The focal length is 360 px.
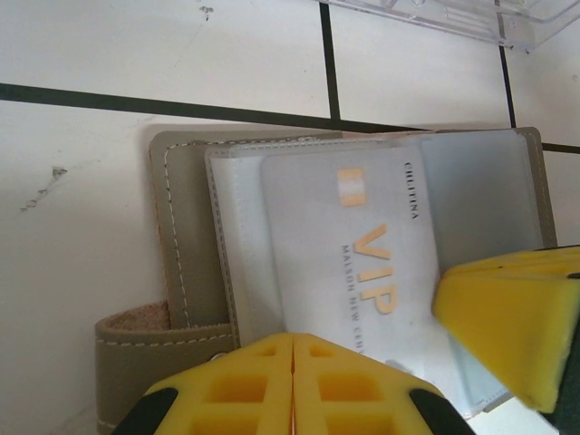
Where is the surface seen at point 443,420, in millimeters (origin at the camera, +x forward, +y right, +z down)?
(55, 24, 31)

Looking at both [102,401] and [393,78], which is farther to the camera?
[393,78]

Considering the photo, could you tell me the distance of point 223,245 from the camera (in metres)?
0.09

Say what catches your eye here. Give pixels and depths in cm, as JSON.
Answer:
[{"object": "card holder", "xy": [180, 227], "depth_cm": 9.1}, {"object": "VIP card", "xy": [362, 263], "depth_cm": 10.6}]

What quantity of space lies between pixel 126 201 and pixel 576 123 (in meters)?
0.22

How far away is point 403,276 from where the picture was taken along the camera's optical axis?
0.11 meters

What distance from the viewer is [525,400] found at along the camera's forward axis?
0.09 metres

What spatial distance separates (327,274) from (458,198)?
60 mm

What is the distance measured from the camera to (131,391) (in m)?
0.07

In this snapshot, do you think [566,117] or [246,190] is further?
[566,117]

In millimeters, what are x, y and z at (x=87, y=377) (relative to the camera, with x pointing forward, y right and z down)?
(80, -45, 36)

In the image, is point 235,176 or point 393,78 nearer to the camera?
point 235,176

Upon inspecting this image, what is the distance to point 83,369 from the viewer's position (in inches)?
3.14

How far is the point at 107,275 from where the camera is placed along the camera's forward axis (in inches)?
3.32

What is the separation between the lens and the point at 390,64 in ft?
0.44

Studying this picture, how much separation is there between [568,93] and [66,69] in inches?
9.08

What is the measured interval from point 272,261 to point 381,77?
8.2 cm

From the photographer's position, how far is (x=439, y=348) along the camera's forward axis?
4.53 inches
